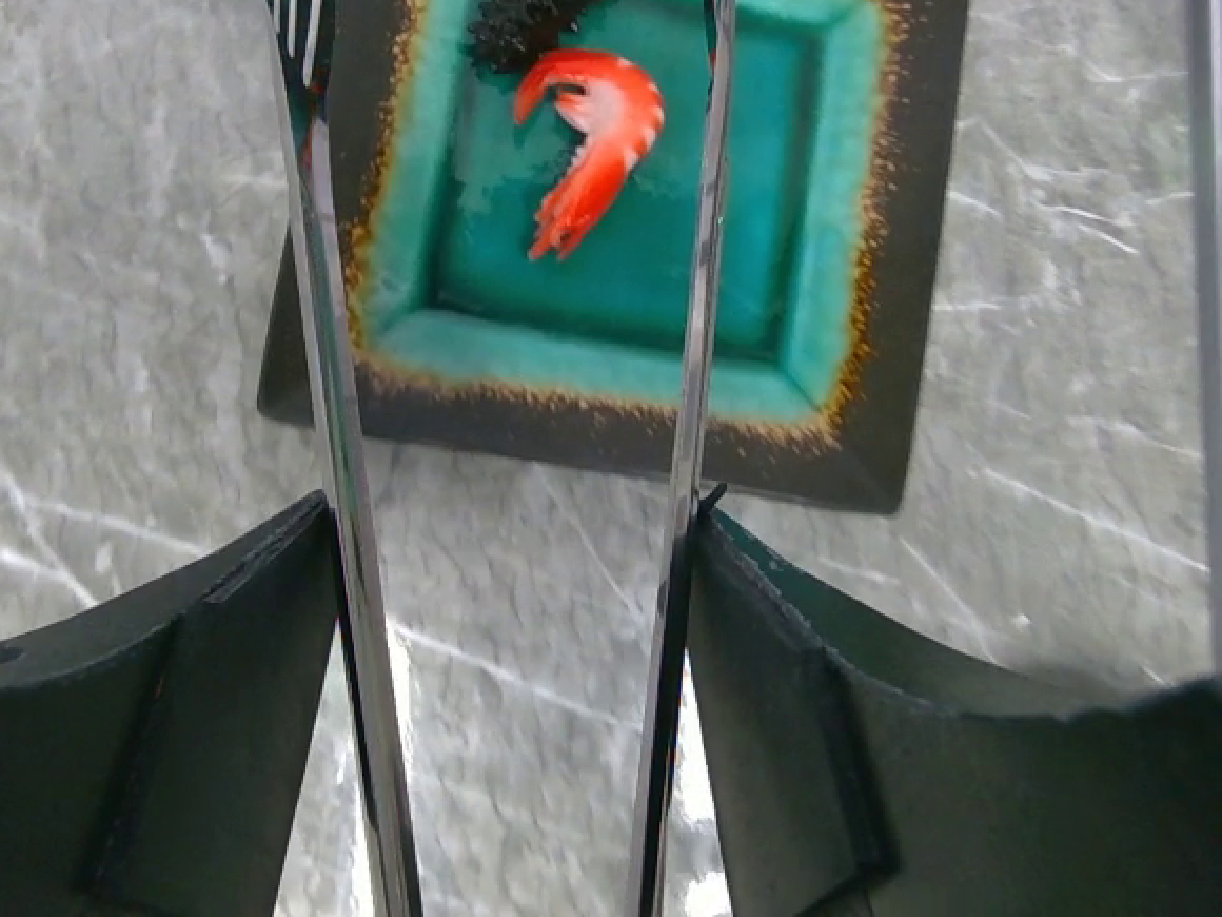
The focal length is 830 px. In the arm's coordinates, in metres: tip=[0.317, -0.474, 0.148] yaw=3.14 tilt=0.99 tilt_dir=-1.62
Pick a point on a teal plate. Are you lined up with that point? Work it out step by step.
Teal plate: at (494, 348)
Spot straight below the gripper: (500, 510)
Error right in the picture ≈ -0.003 m
Error up in the picture ≈ 0.051 m
Picture right, in the arm's axes = (cos(yaw), sin(yaw)) = (cos(3.14), sin(3.14)) = (-1.000, 0.002)
Picture up, in the arm's axes = (-sin(yaw), cos(yaw)) = (-0.002, -1.000)
Move = error right × picture right + error up × picture up = -0.003 × (-1.000, 0.002) + 0.051 × (-0.002, -1.000) = (0.003, -0.051) m
Target = tip + move = (0.317, -0.474) + (0.003, -0.051) = (0.320, -0.525) m
Length of the move = √(0.003² + (-0.051)²) = 0.051 m
Lined up (within 0.02 m)? 0.051 ≥ 0.02, so no
